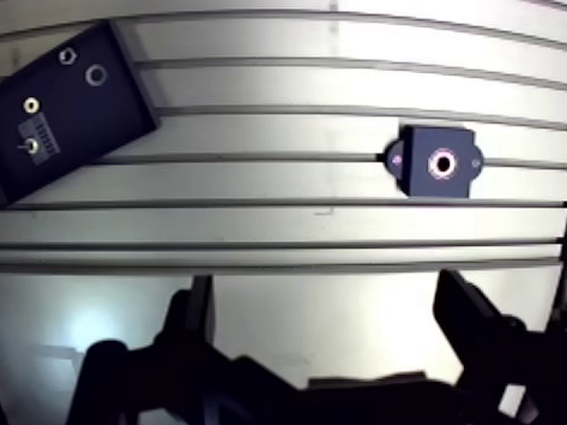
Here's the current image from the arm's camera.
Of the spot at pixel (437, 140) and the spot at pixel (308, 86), the spot at pixel (437, 140) is higher.
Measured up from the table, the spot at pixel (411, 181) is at 24mm.
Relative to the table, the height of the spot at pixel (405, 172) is 15mm.
